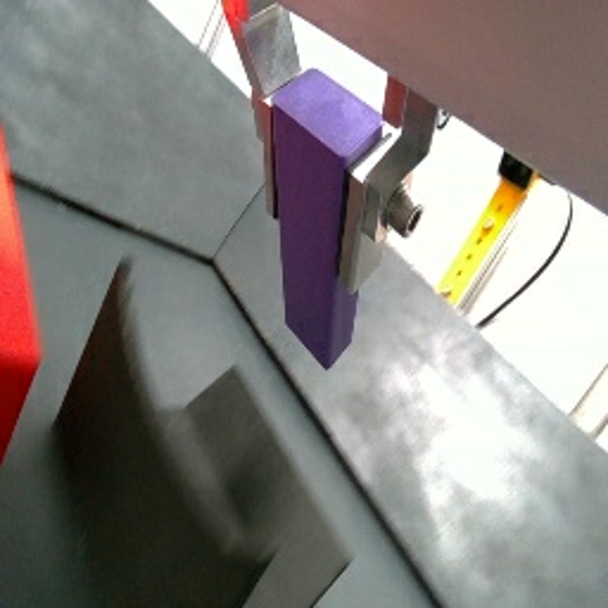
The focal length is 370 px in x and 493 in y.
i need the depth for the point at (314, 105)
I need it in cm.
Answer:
Approximately 11.8 cm.
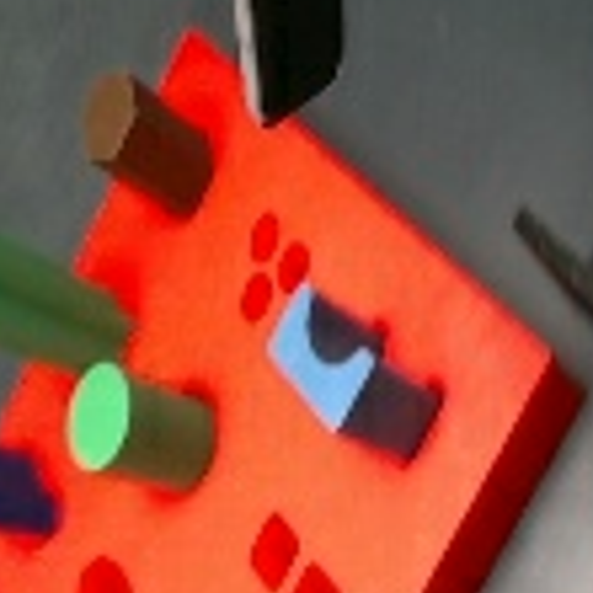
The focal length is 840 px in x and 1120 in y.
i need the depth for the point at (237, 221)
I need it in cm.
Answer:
Approximately 38.4 cm.
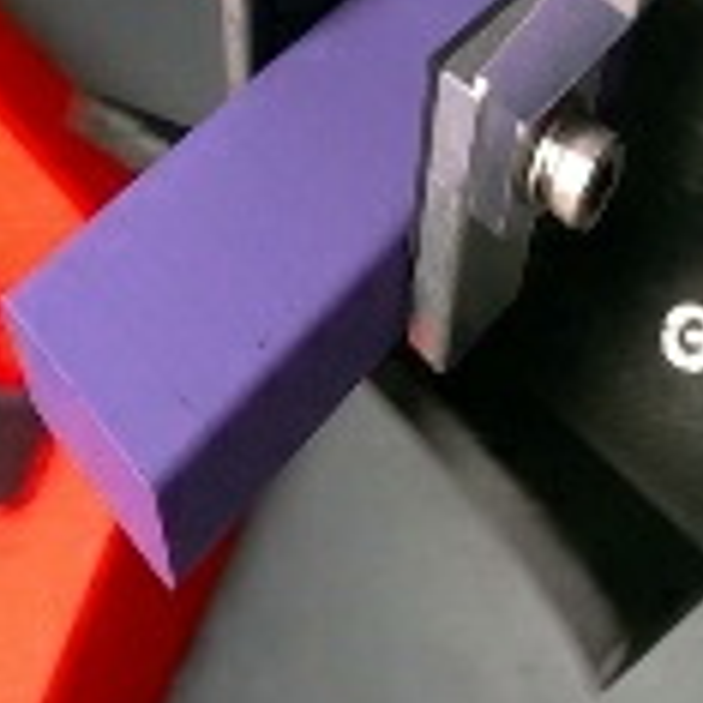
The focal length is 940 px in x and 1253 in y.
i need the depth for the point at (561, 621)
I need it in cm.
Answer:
Approximately 13.5 cm.
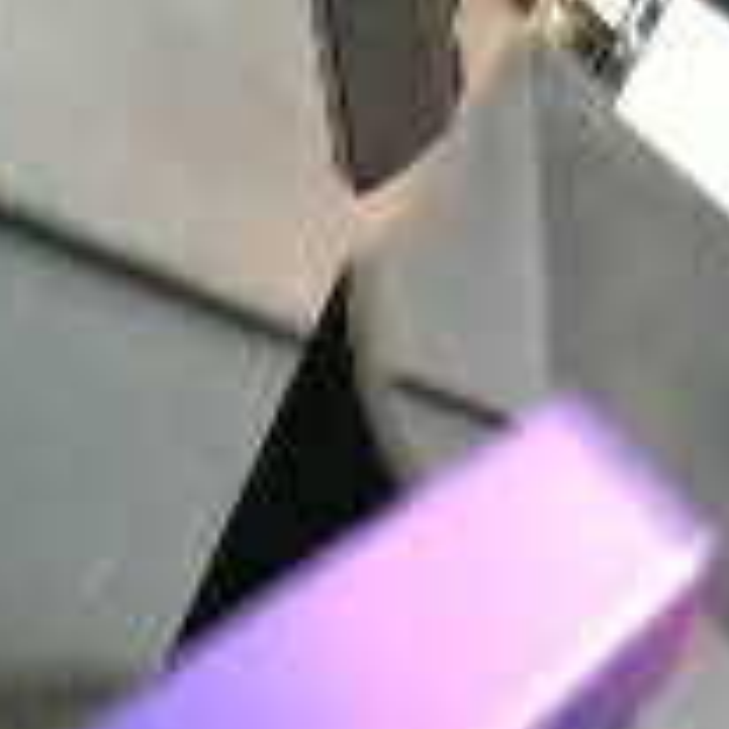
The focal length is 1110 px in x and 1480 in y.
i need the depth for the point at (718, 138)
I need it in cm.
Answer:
Approximately 219.6 cm.
